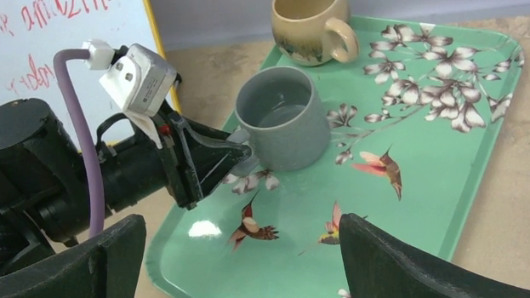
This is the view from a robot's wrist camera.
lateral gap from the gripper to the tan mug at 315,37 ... right: 8.6 centimetres
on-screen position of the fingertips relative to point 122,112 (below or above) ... below
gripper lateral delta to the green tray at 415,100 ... right: 20.5 centimetres
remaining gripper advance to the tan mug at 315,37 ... 34.0 centimetres
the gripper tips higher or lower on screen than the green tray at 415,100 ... lower
